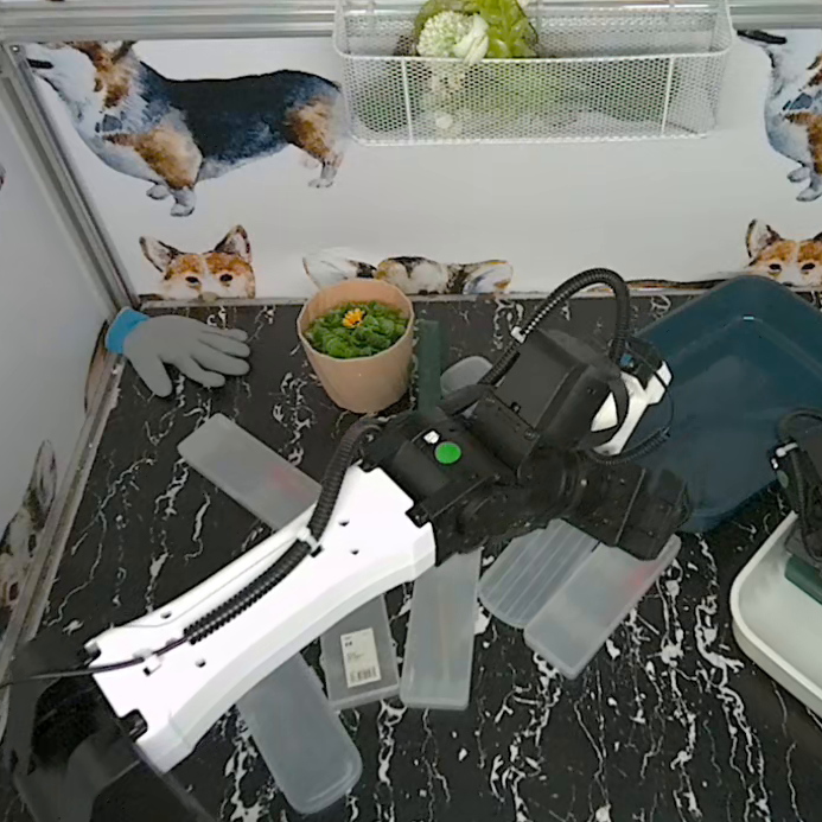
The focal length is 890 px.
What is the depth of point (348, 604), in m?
0.493
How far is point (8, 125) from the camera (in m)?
1.004
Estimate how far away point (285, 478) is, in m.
1.035
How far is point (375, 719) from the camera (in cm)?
87.2
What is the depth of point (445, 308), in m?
1.238
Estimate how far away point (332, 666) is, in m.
0.891
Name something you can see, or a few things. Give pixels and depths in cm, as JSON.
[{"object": "dark green case", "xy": [433, 316], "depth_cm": 122.8}, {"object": "pink pot with green plant", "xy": [358, 335], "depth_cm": 103.3}, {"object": "clear case with pink item", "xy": [273, 489], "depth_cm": 102.5}, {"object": "artificial fern with flower", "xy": [472, 38], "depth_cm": 83.1}, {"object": "grey work glove", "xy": [161, 345], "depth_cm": 118.6}, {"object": "teal storage box", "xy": [788, 382], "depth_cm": 107.7}]
